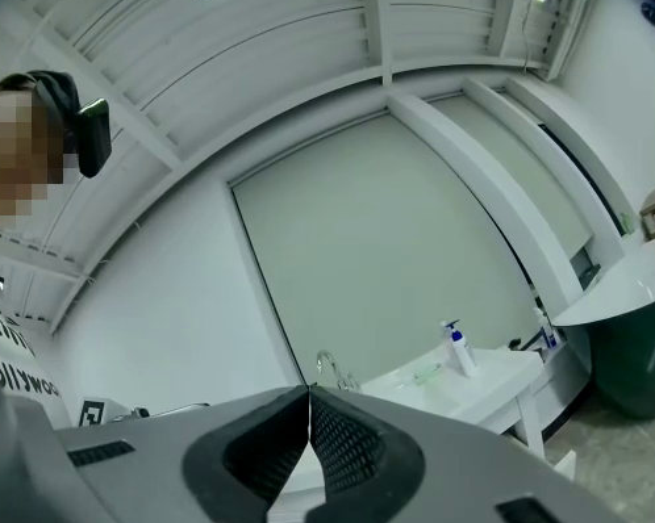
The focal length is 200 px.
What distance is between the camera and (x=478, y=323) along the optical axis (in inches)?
39.46

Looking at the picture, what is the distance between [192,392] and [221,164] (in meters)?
1.806

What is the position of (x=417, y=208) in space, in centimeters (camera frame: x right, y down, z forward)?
(62.4, -37.9, 132.9)

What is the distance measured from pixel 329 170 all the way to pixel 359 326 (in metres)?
1.242

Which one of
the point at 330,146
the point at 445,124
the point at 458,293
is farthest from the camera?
the point at 330,146

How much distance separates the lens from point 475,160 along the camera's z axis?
1.183 m

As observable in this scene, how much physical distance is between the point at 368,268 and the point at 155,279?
172.6 cm

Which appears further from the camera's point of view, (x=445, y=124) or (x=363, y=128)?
(x=363, y=128)

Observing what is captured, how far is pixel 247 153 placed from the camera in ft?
5.051

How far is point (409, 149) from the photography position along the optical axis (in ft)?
5.065

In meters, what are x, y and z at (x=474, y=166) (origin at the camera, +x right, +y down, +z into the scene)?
(1.017, -0.688, 1.185)

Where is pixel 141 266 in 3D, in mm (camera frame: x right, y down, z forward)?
(-1781, -12, 1474)

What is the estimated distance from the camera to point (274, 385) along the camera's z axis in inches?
35.33

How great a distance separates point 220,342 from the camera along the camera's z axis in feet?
3.414

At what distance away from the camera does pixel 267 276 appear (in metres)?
1.346

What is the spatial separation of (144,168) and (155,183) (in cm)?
17.8

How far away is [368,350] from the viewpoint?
41.78 inches

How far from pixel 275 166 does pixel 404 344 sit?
5.861ft

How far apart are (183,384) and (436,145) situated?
2582 mm

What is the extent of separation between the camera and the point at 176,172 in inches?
52.85

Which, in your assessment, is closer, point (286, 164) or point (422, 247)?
point (422, 247)

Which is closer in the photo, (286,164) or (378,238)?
(378,238)

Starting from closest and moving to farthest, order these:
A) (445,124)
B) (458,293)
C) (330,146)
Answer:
1. (458,293)
2. (445,124)
3. (330,146)
